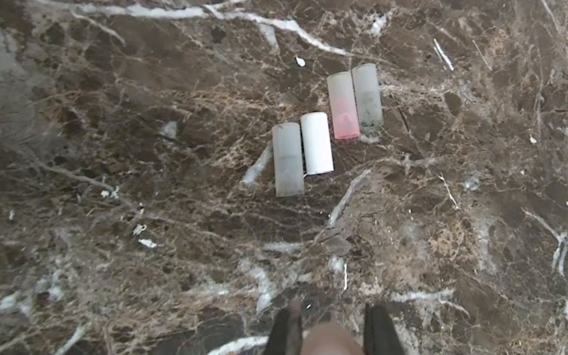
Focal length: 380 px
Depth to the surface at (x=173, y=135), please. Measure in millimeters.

The surface at (x=173, y=135) sits about 195 millimeters away.

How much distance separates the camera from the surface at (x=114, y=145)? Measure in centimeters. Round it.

Looks like 19 centimeters.

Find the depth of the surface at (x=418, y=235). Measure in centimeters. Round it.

Around 24 centimeters.

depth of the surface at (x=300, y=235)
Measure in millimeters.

About 213 millimeters from the camera.

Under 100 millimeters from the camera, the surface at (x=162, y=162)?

No

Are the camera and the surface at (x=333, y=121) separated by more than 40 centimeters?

No

